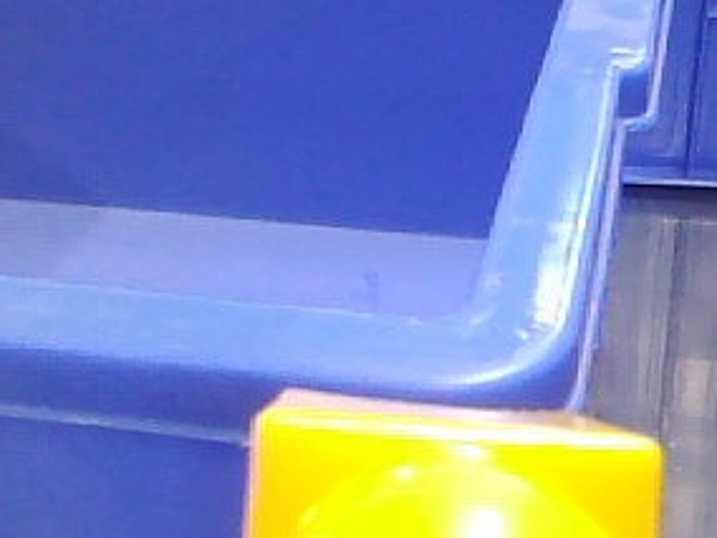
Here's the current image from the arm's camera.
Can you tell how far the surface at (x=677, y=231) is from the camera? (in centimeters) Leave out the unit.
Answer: 54.2
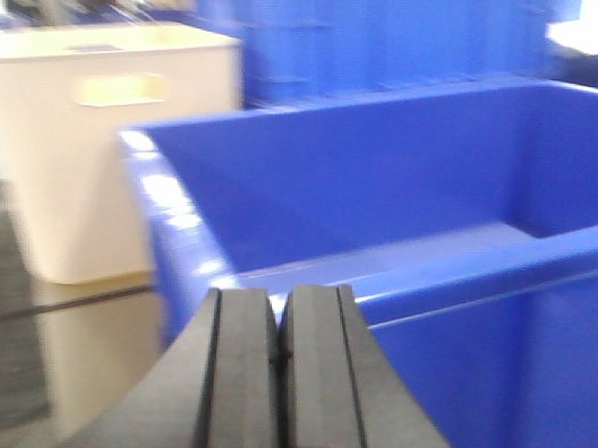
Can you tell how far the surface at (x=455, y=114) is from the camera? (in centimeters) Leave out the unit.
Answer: 60.1
